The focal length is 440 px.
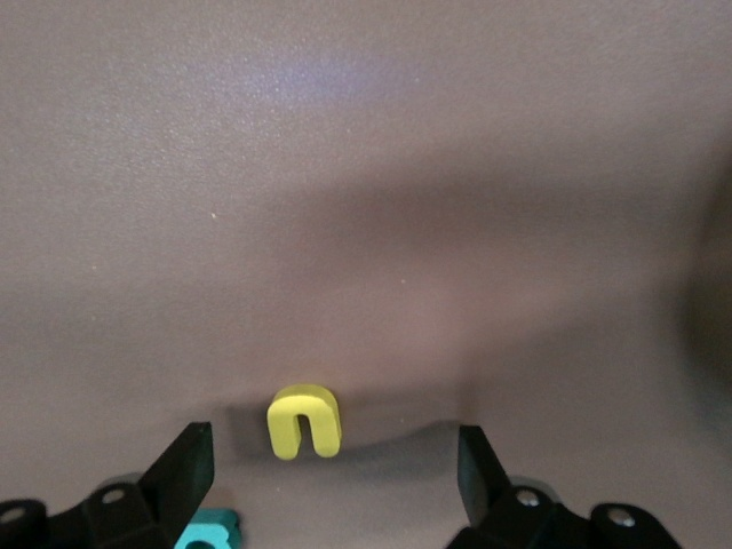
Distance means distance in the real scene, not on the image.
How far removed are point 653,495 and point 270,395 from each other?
0.141 metres

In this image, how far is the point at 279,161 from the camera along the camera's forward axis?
0.133 meters

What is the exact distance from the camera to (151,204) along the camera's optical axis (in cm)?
13.8

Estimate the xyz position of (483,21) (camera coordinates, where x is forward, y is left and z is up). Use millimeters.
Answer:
(120, -31, 70)

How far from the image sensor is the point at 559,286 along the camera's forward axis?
138 millimetres

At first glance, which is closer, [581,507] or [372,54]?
[372,54]

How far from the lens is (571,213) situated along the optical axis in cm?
13.2

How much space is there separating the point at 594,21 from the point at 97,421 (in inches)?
8.08

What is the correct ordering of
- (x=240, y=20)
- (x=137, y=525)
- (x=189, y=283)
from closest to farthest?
(x=137, y=525) → (x=240, y=20) → (x=189, y=283)

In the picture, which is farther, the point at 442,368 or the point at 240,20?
the point at 442,368

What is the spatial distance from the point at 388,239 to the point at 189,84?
74mm

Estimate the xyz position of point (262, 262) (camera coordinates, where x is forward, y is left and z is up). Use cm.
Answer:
(14.1, 3.4, 0.4)

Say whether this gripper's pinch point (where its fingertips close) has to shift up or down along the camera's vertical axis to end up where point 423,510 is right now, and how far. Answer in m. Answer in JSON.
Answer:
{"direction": "down", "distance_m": 0.027}

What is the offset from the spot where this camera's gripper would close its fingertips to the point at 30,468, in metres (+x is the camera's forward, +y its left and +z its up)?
(0.003, 0.118, -0.013)

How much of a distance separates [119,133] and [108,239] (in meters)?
0.034

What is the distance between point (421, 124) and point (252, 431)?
0.389 ft

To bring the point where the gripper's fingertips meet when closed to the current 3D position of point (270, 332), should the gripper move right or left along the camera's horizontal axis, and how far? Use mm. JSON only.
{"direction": "left", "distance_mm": 22}

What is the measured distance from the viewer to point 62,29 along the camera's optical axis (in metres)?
0.127

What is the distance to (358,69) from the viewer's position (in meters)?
0.125

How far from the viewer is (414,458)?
0.157m

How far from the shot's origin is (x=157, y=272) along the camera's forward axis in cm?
14.4

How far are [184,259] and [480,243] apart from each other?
0.309 ft

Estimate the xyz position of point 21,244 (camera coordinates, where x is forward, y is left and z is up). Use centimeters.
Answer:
(14.4, 11.4, 1.1)

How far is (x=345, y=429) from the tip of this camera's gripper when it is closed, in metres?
0.011

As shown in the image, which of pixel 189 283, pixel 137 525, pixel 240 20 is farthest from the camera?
pixel 189 283

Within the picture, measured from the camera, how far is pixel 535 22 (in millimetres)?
120

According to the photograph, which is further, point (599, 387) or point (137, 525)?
point (599, 387)
